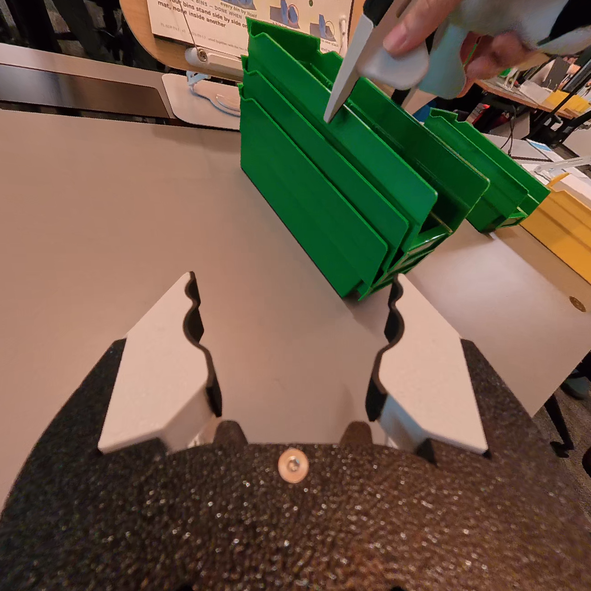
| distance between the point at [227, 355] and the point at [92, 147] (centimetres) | 31.8 |
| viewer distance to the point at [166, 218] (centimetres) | 28.8 |
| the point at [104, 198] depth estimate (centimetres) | 27.6 |
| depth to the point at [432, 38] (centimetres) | 21.4 |
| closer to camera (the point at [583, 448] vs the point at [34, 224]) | point at [34, 224] |
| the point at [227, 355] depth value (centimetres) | 22.8 |
